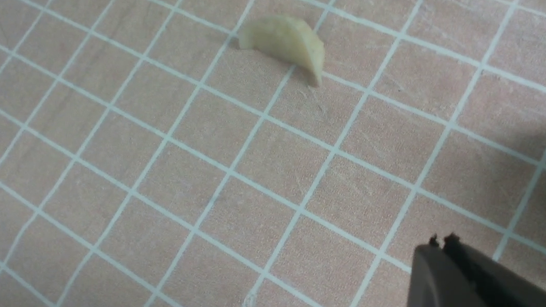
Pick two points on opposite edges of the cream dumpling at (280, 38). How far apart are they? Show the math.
True span ≈ 5.3 cm
Opposite edges: (246, 21), (324, 61)
Span in the image = √((324 − 246)² + (61 − 21)²) = 88 px
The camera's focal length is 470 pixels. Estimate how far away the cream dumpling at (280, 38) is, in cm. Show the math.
Distance from the camera = focal length × true span / span in the image = 470 × 5.3 / 88 = 28.3 cm
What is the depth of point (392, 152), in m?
0.260
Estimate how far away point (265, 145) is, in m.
0.279
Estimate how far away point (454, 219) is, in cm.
24.2
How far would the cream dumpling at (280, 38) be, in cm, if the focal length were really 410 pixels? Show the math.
Distance from the camera = focal length × true span / span in the image = 410 × 5.3 / 88 = 24.7 cm
